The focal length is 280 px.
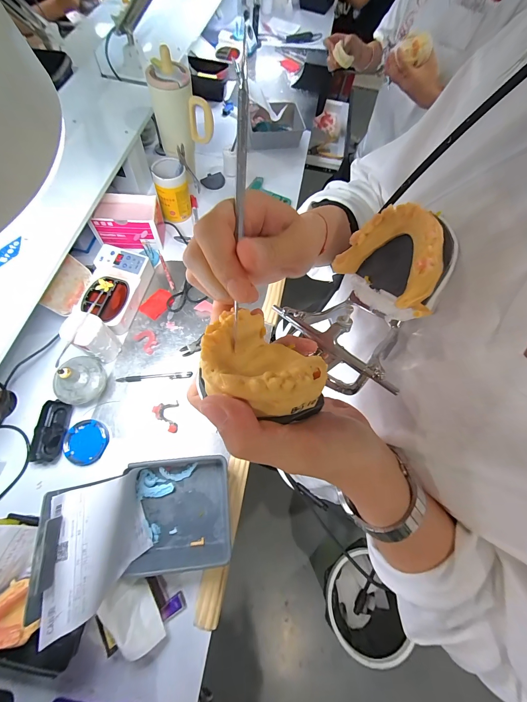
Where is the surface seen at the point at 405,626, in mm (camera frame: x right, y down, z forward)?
(110, 215, 249)

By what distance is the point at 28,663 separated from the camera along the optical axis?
396mm

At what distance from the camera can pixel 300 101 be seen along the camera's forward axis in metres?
0.96

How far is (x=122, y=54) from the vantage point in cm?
62.8

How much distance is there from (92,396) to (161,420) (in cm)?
14.1

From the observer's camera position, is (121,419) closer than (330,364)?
No

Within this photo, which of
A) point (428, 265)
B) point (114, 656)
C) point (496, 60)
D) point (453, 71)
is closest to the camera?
point (428, 265)

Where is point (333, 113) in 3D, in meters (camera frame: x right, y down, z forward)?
(0.310, -1.088, 1.190)

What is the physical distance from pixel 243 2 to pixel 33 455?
6.392 feet

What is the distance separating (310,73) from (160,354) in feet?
3.74

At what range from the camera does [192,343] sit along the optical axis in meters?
0.62

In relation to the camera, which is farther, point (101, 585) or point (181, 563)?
point (181, 563)

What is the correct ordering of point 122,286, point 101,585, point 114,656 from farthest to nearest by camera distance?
point 122,286 > point 114,656 > point 101,585

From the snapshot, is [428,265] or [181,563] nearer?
[428,265]

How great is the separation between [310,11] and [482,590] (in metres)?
2.01

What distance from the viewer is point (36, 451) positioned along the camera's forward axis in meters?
0.50

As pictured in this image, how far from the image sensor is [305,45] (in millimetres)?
1094

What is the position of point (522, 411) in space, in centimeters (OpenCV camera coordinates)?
(14.2, 3.1, 16.9)

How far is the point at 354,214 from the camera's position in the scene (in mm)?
299

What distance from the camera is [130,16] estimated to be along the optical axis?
1.886 feet

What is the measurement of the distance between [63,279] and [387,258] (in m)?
0.63

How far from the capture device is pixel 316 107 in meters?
0.99

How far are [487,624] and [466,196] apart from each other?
294 mm
